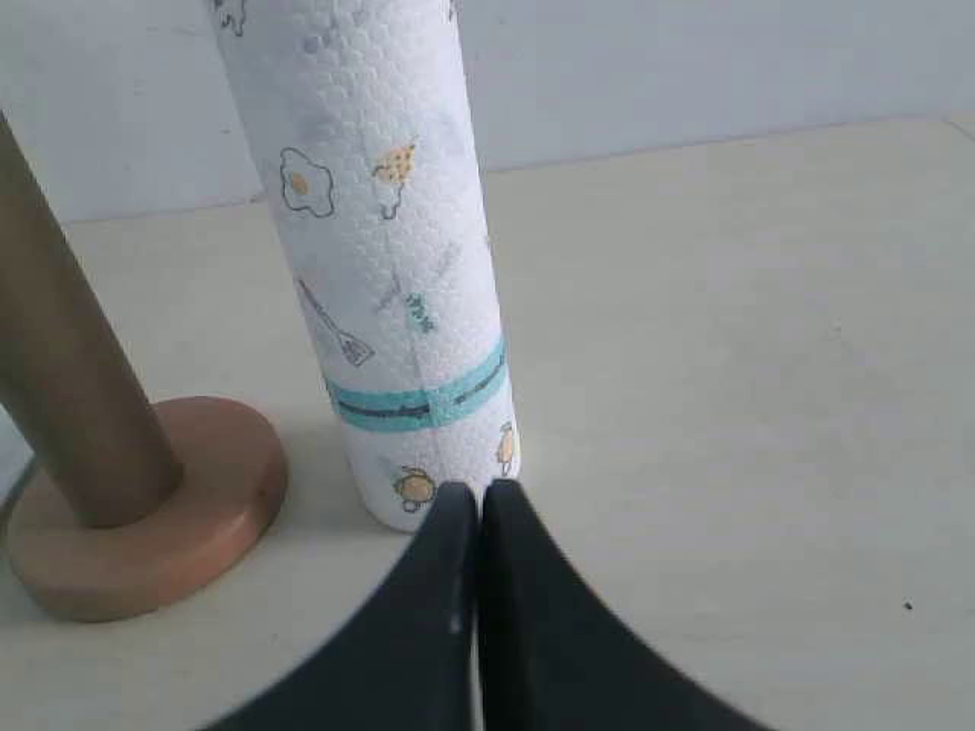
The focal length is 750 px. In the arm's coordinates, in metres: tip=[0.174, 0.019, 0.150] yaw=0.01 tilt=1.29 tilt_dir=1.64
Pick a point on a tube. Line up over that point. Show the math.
Tube: pixel (61, 381)
Spot straight below the gripper: below the picture
Gap right in the picture: about -0.188 m
Gap up in the picture: about 0.162 m
Picture right, in the arm's axes = (cos(yaw), sin(yaw)) = (cos(0.01), sin(0.01)) = (1.000, 0.010)
Picture up, in the arm's axes = (-sin(yaw), cos(yaw)) = (-0.010, 1.000)
Move = gap right * picture right + gap up * picture up = -0.188 * (1.000, 0.010) + 0.162 * (-0.010, 1.000) = (-0.190, 0.160) m
Goal = tip + move = (0.174, 0.019) + (-0.190, 0.160) = (-0.016, 0.179) m
Length of the move = sqrt((-0.190)^2 + 0.160^2) = 0.248 m
Lined up already (within 0.02 m)? 0.248 >= 0.02, so no
